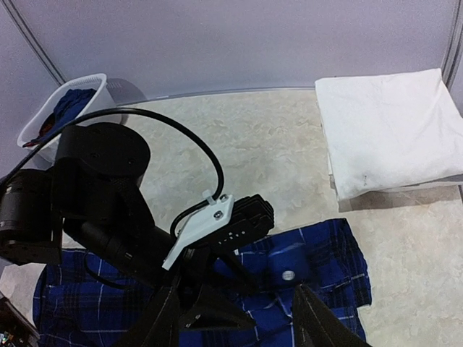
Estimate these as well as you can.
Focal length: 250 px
[request] With the white button as reference, answer right or left: where is the plaid shirt seen at [79, 311] in the image? Format: JSON
[reply] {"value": "left"}
[request] Answer right or left: where is the plaid shirt seen at [79, 311] relative to the white cloth seen at [393, 126] in the photo? Format: JSON
[reply] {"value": "left"}
[request] To place the white cloth seen at [393, 126] at the plaid shirt seen at [79, 311], would a person move it down or up in the picture? Format: JSON
[reply] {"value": "down"}
[request] Vertically in the frame, which direction is the white cloth seen at [393, 126] from the white button: down or up? Format: JSON
[reply] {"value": "up"}
[request] Would the fingertips stop short of the white cloth seen at [393, 126] with the gripper advancing 10 centimeters? Format: JSON
[reply] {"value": true}
